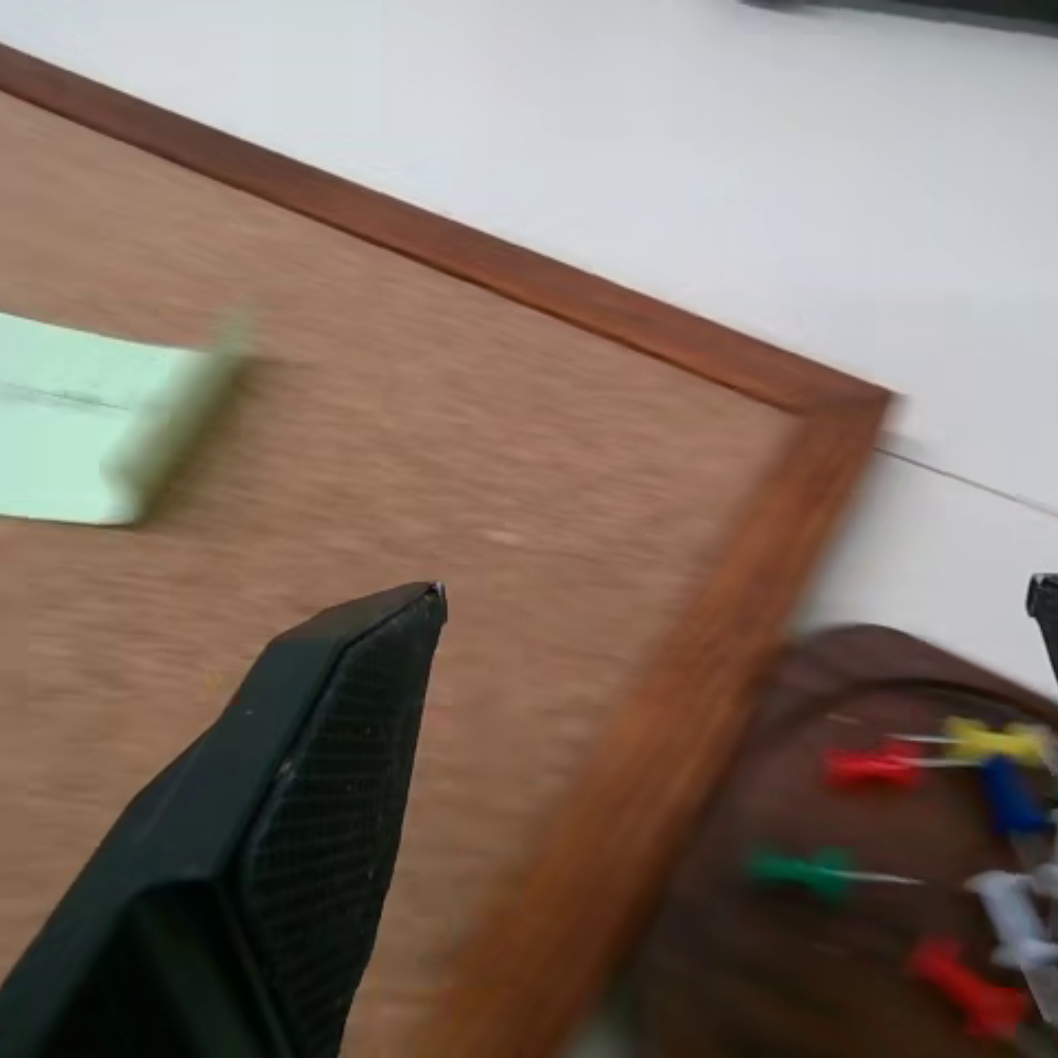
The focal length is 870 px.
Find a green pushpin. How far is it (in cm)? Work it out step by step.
Location: (827, 876)
Edge pixels: (750, 876), (900, 876)
Span in pixels = 900 - 750 = 150 px
Actual span ≈ 2.4 cm
Depth = focal length * actual span / span in pixels = 870 * 2.4 / 150 = 13.9 cm
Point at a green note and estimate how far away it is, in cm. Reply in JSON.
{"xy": [78, 419], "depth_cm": 17.3}
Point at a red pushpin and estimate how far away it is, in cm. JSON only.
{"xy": [995, 1008], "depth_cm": 12.3}
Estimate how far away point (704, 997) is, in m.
0.119
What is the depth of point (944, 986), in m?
0.124
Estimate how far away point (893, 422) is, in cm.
21.0
